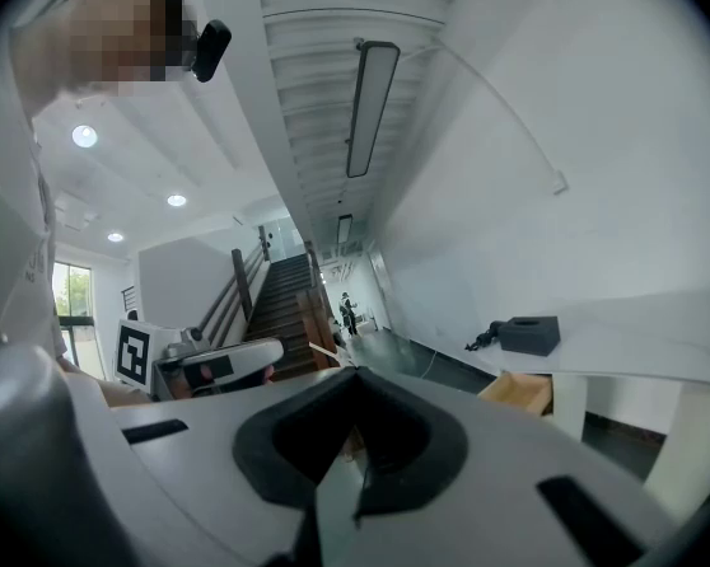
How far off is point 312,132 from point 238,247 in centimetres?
339.4

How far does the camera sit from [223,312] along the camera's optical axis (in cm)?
244.2

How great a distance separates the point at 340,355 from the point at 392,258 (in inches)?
87.67

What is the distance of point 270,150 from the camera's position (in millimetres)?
1229

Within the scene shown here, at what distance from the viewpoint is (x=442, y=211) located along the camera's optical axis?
1.54 meters

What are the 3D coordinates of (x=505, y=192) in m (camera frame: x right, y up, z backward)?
(0.881, 0.525, -0.879)

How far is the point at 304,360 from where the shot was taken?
7.198ft

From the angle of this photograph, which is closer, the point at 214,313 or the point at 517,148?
the point at 517,148

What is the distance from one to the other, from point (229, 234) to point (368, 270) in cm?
346.9

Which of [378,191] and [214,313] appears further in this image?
[378,191]

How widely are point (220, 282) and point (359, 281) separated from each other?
3509mm

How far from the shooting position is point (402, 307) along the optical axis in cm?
342.0

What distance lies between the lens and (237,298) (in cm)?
306.9

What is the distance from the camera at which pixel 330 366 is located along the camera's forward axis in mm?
1257

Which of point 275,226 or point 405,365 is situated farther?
point 275,226

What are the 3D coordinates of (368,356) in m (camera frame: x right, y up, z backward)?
(0.247, -1.362, -3.440)

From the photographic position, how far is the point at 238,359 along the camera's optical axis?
0.516ft

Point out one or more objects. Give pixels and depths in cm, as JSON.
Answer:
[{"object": "drawer", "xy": [519, 394], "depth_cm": 60.1}]
